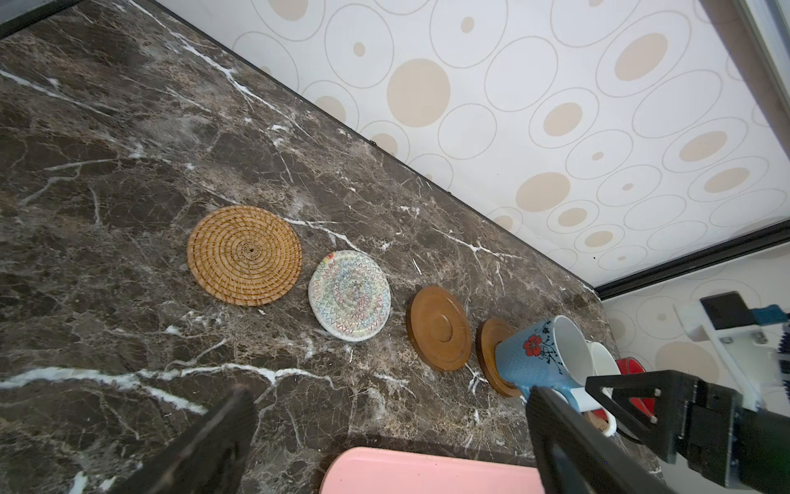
Q: How far does the hand have to reach forward to get level with the light blue cup located at [544, 357]? Round it.
A: Roughly 7 inches.
Q: how far forward must the claw go to be level with the brown disc coaster located at [242, 248]
Round it.
A: Roughly 8 inches.
Q: how much left or right till im lined up with the light blue cup located at [544, 357]
Round it.
A: 8 inches to the right.
Q: The gripper must shift which way to line up with the brown disc coaster located at [242, 248], left or right?
A: Left.
